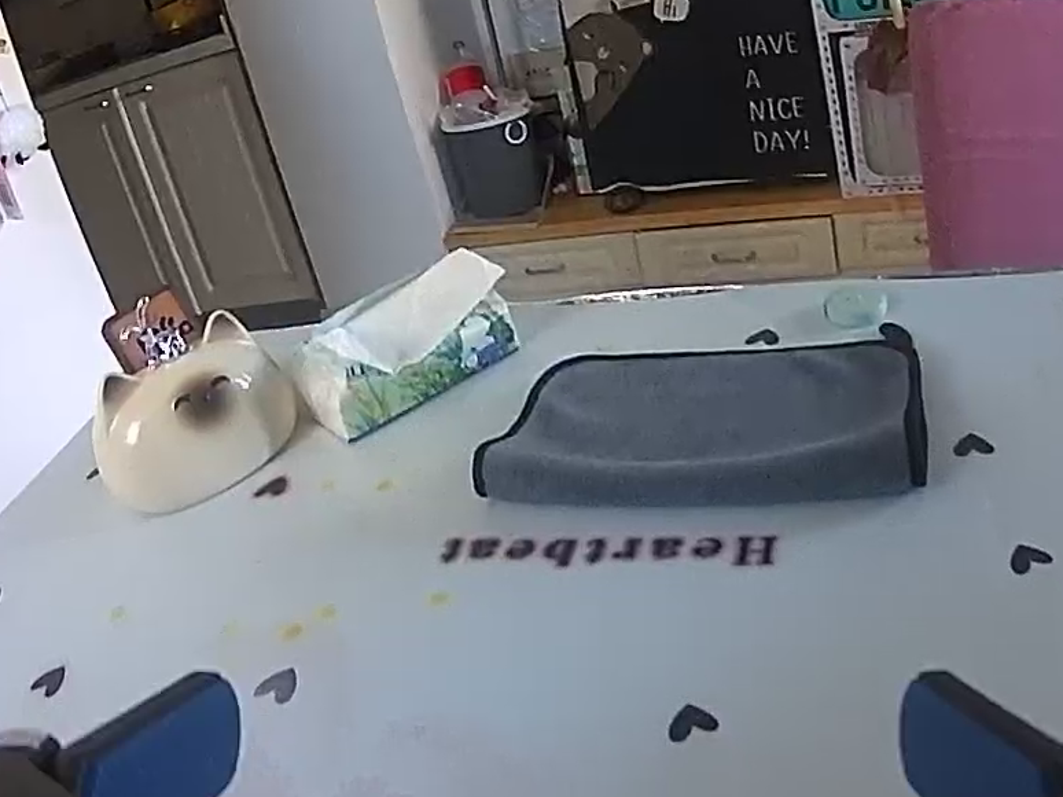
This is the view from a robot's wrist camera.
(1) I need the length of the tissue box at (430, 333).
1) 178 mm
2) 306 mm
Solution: 1
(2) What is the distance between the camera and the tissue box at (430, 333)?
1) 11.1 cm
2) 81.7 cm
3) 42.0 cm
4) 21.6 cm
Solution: 2
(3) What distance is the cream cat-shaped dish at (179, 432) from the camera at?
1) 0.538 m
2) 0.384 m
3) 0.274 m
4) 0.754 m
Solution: 4
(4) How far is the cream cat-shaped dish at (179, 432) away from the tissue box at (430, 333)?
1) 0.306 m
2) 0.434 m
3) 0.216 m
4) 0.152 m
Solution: 3
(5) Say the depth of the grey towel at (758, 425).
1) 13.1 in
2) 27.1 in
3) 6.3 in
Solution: 2
